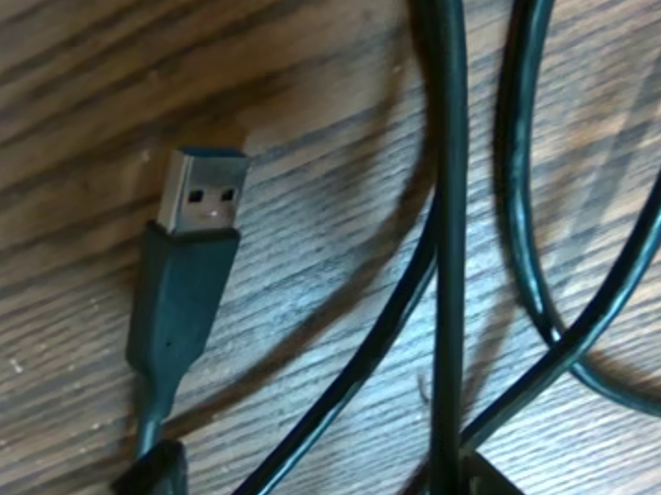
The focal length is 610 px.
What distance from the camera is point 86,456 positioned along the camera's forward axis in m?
0.122

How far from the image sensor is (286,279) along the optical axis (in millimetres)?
108

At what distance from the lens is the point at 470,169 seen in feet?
0.334

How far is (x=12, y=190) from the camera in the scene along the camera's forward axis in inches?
3.73

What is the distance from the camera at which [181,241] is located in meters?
0.091

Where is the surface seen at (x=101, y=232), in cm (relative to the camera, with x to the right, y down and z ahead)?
(-3.8, -0.2, 10.0)

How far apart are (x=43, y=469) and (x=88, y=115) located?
0.076 meters

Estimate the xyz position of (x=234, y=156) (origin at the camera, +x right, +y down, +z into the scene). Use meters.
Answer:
(-0.014, -0.013, 0.088)

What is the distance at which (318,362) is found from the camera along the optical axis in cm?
11.7

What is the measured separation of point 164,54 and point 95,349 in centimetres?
5.5

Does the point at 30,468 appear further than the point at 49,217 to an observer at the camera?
Yes

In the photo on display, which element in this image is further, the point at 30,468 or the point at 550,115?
the point at 30,468

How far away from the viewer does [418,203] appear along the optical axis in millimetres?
104

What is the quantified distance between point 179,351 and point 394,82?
5.6 centimetres

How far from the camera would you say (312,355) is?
0.116 meters

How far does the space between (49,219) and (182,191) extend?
0.090 feet

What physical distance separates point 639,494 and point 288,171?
0.122 meters

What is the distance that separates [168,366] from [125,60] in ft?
0.163

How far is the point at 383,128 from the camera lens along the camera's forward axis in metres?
0.097

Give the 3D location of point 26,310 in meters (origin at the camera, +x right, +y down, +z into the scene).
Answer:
(-0.053, 0.011, 0.105)

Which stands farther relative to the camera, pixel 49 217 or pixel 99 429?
pixel 99 429
